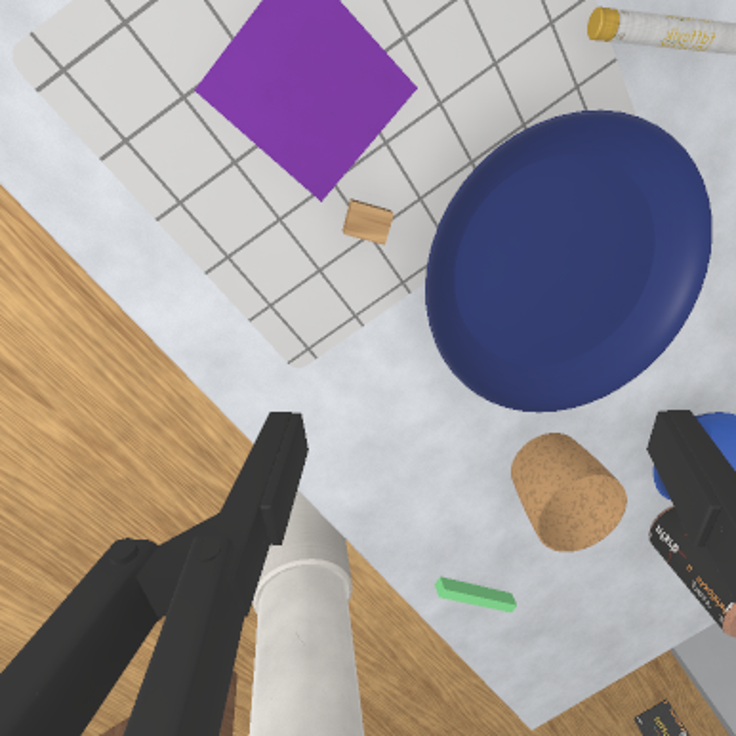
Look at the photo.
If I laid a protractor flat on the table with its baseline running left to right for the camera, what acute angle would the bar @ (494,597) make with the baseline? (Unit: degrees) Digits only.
27
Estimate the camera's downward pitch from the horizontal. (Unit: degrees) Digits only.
62
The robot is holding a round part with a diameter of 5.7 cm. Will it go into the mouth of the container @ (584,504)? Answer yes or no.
yes
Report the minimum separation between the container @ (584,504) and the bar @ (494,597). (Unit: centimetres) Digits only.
12.2
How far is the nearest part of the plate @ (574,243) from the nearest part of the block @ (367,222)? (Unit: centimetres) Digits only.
3.1
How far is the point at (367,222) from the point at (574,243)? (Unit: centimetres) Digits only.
16.6
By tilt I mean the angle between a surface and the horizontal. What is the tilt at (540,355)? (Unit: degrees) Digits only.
1
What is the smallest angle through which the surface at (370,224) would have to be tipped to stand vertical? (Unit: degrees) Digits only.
90
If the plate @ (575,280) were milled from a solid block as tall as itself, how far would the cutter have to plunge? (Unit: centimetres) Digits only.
2.8
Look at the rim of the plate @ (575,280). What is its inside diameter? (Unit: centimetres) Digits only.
22.7
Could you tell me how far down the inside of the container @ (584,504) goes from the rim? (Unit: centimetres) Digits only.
6.6
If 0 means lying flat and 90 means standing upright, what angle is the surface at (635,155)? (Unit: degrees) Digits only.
33
